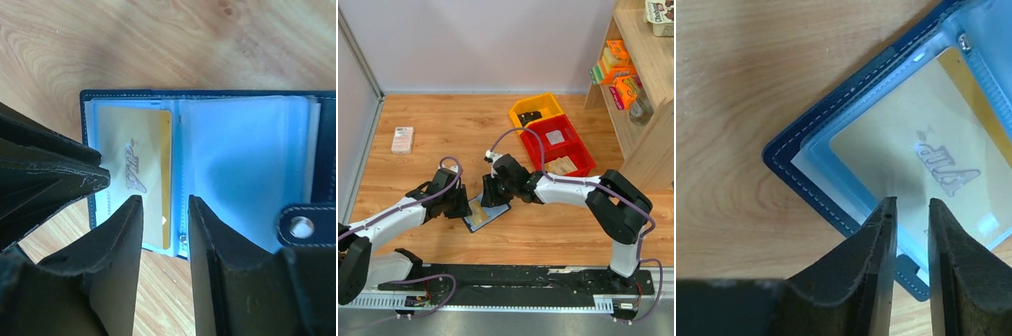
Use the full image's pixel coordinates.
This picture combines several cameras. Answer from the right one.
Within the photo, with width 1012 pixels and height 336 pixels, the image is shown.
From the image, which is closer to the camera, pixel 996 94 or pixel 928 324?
pixel 996 94

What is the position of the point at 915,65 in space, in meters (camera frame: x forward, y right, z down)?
(0.136, 0.025, -0.035)

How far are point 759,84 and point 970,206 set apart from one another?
94 mm

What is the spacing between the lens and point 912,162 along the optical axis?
15.1 cm

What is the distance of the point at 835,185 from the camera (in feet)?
0.49

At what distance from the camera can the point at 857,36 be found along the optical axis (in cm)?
13.3

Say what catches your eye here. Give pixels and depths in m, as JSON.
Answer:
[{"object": "gold card marked VIP", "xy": [932, 154], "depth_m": 0.151}]

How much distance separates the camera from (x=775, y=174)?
148 millimetres

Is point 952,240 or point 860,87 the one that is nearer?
point 952,240

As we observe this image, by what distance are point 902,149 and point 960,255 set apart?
0.217 ft

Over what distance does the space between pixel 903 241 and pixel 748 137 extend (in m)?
0.07

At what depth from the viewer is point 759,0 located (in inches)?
4.86

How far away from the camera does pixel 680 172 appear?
0.14 m

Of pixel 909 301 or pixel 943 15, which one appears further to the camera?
pixel 909 301

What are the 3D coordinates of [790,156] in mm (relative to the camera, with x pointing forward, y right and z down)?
(143, -17, -4)

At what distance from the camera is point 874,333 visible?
0.222ft

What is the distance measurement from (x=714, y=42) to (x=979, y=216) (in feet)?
0.39

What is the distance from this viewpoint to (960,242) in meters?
0.10
